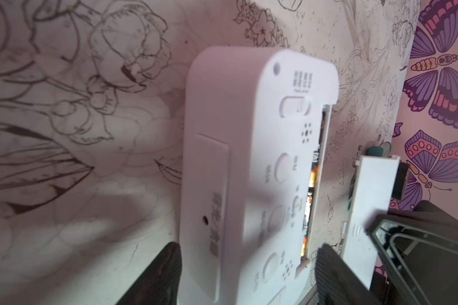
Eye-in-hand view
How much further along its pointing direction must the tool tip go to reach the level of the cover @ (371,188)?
approx. 5 cm
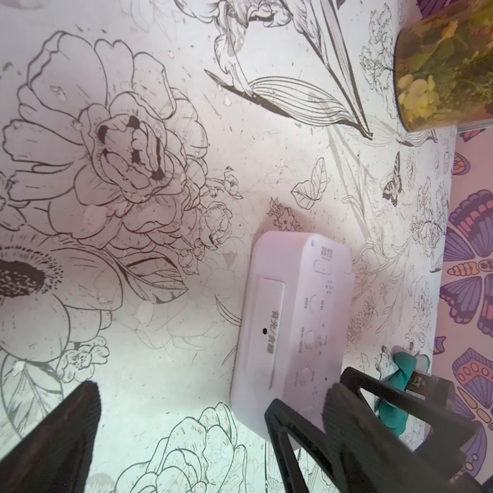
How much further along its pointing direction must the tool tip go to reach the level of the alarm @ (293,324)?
approx. 7 cm
